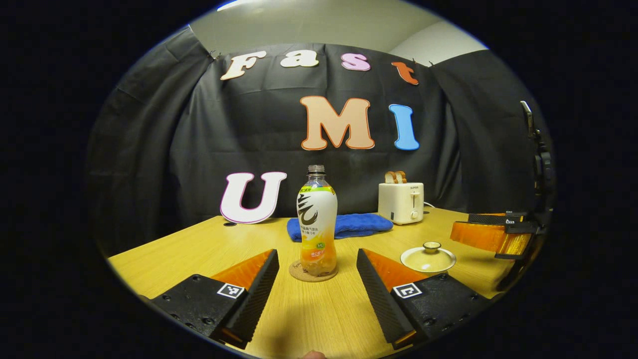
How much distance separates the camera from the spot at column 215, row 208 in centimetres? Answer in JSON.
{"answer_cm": 68.1}
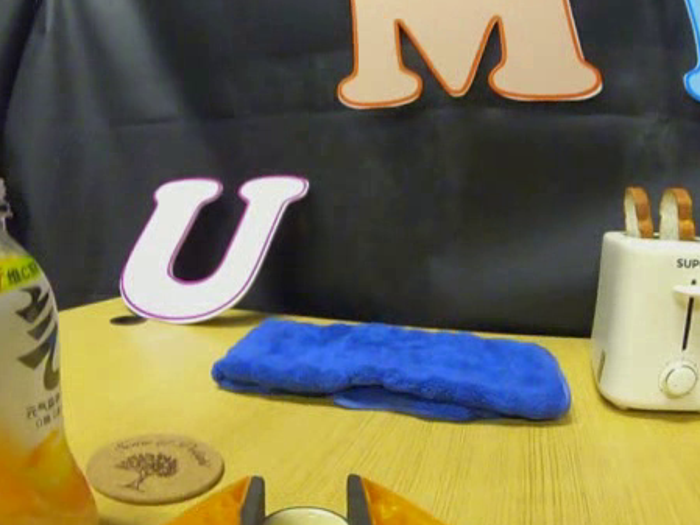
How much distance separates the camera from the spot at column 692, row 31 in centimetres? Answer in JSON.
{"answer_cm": 50.9}
